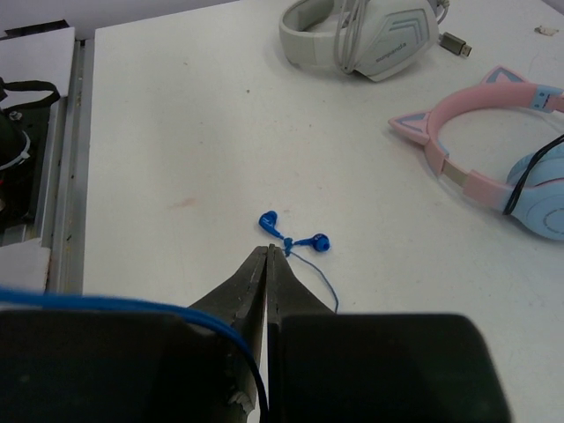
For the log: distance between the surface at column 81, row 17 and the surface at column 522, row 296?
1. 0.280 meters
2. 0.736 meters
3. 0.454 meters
2

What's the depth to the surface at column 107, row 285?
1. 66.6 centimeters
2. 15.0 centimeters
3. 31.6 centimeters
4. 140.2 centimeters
3

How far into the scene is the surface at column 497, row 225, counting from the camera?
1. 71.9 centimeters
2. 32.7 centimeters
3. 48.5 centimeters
2

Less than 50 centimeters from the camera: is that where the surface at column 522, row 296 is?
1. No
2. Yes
2

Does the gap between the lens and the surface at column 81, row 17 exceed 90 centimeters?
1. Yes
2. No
2

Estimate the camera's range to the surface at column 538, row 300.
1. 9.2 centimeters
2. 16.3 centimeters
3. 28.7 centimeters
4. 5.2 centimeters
3

